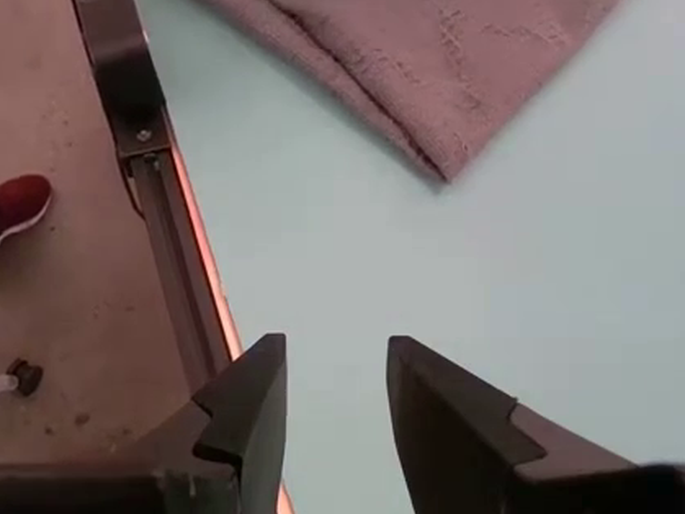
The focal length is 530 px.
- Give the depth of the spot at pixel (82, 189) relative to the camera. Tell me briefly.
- Close to 1035mm.
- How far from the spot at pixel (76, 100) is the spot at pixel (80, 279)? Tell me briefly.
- Looks like 407mm.
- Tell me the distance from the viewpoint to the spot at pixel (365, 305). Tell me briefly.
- The camera is 262mm from the spot at pixel (365, 305).
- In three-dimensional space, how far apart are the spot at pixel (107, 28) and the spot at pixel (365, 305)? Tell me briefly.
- Approximately 172mm.
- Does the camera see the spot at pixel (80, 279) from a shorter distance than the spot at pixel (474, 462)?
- no
